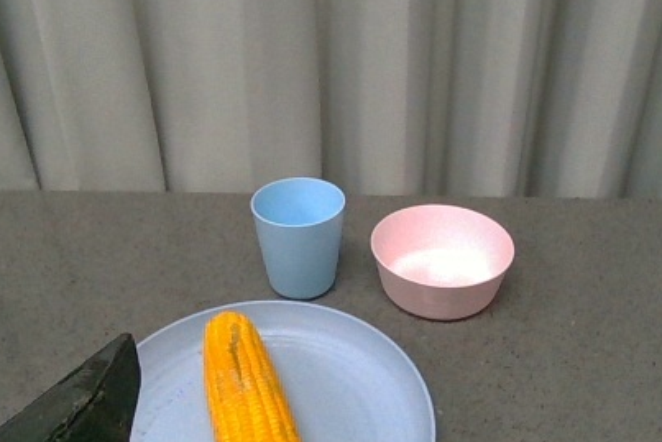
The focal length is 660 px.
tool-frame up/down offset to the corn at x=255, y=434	down 23.0 centimetres
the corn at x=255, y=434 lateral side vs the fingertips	left
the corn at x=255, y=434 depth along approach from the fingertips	17.9 centimetres
